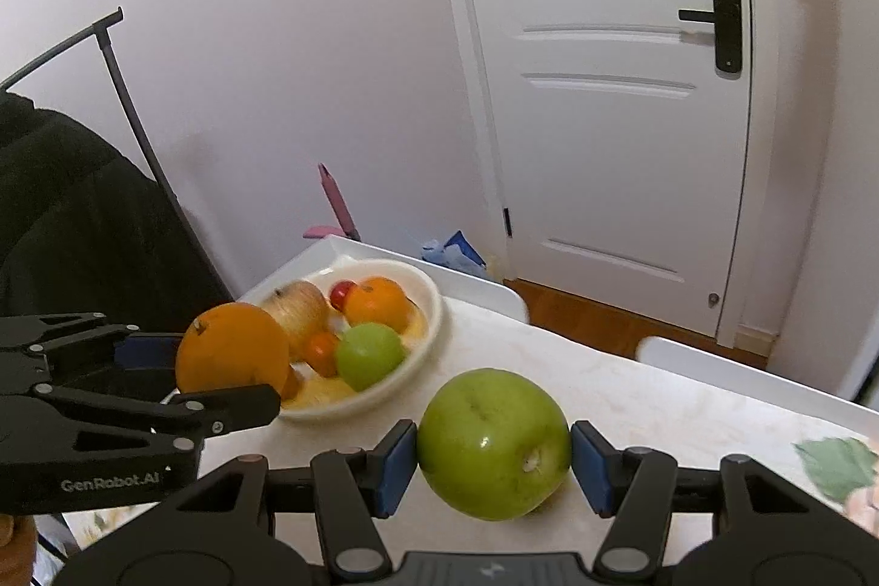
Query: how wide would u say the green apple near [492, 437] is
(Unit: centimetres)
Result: 4.6 centimeters.
